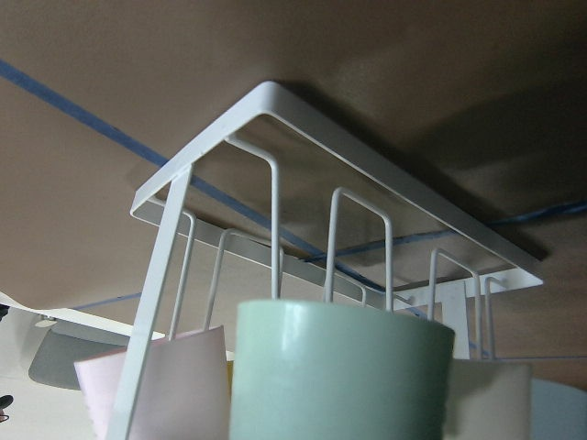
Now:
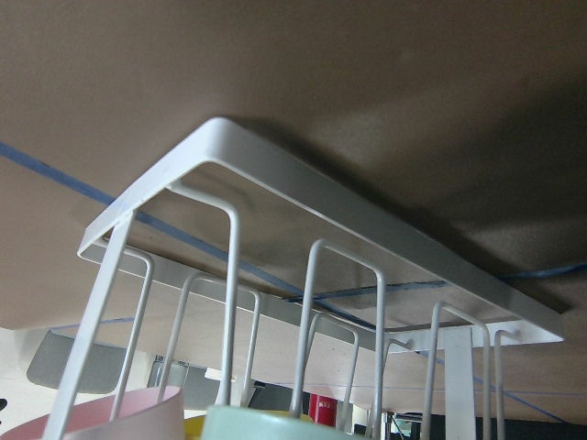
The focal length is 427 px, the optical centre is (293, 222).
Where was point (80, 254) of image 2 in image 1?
[132, 213]
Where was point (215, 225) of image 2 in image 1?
[250, 183]
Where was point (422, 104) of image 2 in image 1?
[423, 67]
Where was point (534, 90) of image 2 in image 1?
[503, 53]
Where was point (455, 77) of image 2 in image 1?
[447, 44]
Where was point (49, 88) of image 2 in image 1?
[138, 61]
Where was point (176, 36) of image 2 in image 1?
[246, 17]
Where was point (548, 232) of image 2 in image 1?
[523, 176]
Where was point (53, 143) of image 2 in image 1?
[128, 109]
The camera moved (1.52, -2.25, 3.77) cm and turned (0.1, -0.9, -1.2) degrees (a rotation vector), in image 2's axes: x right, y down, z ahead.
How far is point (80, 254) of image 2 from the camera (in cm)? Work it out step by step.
In image 1: (132, 213)
Lens distortion: small
With the camera's turn undone = (132, 213) rotated by (-0.1, 0.9, 1.2) degrees = (140, 211)
Disparity in x = 140 − 80 = 60 px
Pixels from centre = 140 − 293 = -153 px
Depth = (focal length × move right − pixels from centre × move ahead) ÷ disparity = (427 × 1.52 − (-153) × 3.77) ÷ 60 = (649.04 − (-576.81)) ÷ 60 = 1225.85 ÷ 60 = 20.4 cm
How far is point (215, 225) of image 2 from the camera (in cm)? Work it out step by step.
In image 1: (250, 183)
Lens distortion: small
With the camera's turn undone = (250, 183) rotated by (-0.1, 0.9, 1.2) degrees = (258, 183)
Disparity in x = 258 − 215 = 43 px
Pixels from centre = 258 − 293 = -35 px
Depth = (focal length × move right − pixels from centre × move ahead) ÷ disparity = (427 × 1.52 − (-35) × 3.77) ÷ 43 = (649.04 − (-131.95)) ÷ 43 = 780.99 ÷ 43 = 18.2 cm
